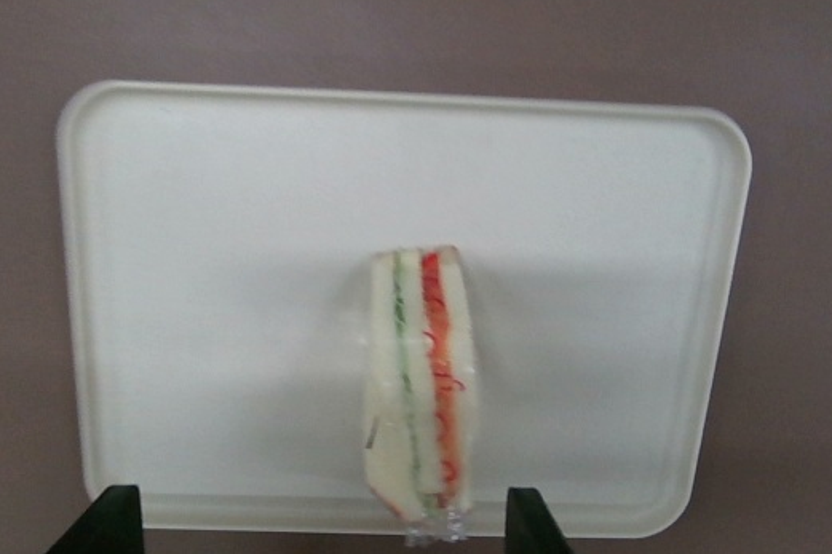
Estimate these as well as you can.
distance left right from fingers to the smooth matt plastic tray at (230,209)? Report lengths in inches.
left 2.7
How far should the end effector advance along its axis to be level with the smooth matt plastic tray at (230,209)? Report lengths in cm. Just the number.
19.8
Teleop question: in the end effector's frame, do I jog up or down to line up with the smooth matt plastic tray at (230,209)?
up
